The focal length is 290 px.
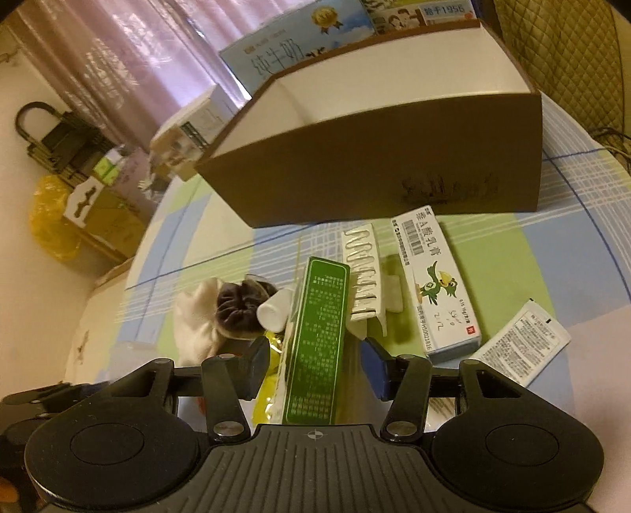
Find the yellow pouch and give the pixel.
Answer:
(272, 379)

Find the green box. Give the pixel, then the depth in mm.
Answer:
(316,339), 174 mm

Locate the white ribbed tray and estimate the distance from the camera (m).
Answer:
[365, 276], 0.212 m

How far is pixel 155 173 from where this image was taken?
1.101m

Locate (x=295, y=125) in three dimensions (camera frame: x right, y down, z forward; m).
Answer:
(-0.034, -0.255, 0.464)

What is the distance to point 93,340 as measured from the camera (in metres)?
1.117

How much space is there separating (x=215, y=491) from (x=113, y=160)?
5.463 ft

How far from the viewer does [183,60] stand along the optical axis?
1.137 m

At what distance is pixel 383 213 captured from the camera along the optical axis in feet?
0.932

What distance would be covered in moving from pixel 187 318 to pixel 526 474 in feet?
0.911

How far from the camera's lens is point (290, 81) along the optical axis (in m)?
0.414

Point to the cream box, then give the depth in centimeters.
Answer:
(438, 284), 19.6 centimeters

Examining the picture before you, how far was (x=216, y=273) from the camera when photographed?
0.379 metres

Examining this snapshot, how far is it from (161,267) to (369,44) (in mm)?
493

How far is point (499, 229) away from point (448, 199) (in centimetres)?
5.4

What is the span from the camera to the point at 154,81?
3.971ft

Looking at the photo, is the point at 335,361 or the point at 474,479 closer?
the point at 474,479

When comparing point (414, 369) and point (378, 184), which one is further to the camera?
point (378, 184)

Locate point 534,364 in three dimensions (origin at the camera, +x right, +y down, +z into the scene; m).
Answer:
(0.143, 0.059, 0.147)

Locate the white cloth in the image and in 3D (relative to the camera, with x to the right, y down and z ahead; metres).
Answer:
(197, 320), at (-0.109, 0.043, 0.257)

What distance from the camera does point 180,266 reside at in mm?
439

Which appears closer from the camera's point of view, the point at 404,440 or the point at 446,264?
the point at 404,440
